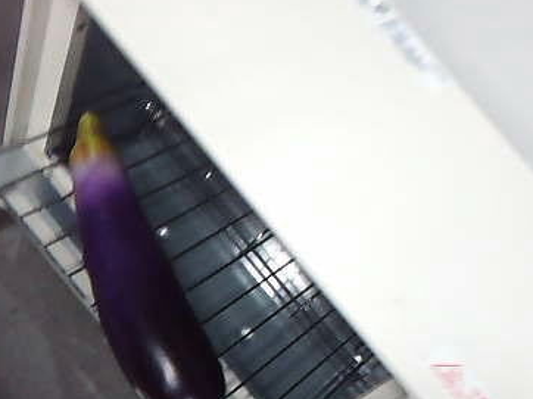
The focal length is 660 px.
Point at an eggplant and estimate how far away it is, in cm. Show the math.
Location: (140, 290)
Opposite edges: (94, 295), (167, 259)
Size in pixels = √((167 − 94)² + (295 − 259)²) = 81 px
Actual size ≈ 4.4 cm
Distance = focal length × actual size / size in pixels = 660 × 4.4 / 81 = 35.9 cm
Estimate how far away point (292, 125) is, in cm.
35.9
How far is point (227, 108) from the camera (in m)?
0.34
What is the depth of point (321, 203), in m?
0.34
